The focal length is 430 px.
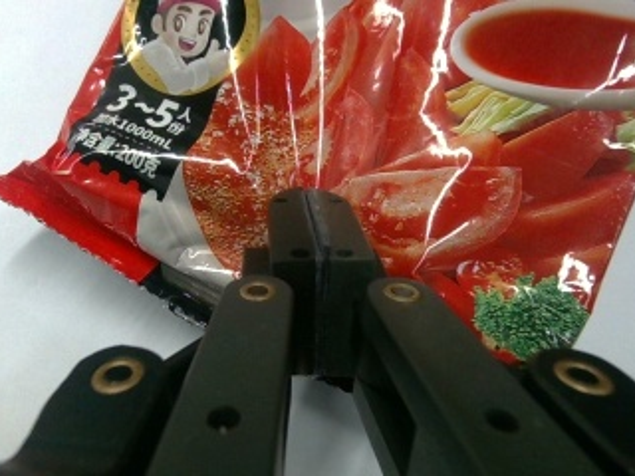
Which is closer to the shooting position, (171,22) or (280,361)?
(280,361)

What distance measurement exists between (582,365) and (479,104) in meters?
0.07

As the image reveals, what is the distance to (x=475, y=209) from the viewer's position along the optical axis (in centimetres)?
9.9

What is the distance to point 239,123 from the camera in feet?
0.36

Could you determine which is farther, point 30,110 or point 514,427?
point 30,110

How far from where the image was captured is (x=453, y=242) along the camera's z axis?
99mm

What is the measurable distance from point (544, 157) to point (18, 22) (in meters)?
0.22

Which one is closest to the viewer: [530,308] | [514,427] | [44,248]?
[514,427]

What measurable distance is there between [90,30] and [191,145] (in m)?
0.13

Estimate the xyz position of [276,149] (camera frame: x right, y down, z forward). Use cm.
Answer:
(-1.0, -2.2, 10.5)

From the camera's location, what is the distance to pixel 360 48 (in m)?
0.12

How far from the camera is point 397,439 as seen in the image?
0.07 meters

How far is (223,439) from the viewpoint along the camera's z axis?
46 mm

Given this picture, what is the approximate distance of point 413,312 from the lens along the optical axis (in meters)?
0.07

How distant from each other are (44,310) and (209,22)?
93mm

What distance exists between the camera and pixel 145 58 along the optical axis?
0.348ft

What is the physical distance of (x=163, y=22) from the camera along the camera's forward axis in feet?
0.36

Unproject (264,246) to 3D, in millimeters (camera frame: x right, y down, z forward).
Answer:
(-12, 2, 99)

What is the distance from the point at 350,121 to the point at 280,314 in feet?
0.19

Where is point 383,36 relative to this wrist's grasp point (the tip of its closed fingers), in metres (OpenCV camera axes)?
(0.019, -0.057, 0.006)

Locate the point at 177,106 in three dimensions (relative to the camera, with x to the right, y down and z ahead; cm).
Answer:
(-3.6, -3.4, 10.7)

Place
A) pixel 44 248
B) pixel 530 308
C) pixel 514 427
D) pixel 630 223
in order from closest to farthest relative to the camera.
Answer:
pixel 514 427
pixel 530 308
pixel 44 248
pixel 630 223

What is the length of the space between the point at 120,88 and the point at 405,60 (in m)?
0.07

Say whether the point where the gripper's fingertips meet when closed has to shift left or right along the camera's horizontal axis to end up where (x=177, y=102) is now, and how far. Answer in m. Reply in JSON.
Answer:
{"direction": "left", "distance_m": 0.035}

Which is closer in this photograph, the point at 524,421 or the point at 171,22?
the point at 524,421

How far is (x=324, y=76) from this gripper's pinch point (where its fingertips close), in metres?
0.05

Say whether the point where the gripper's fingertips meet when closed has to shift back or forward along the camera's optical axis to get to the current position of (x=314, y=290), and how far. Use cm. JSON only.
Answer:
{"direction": "back", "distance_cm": 3.1}
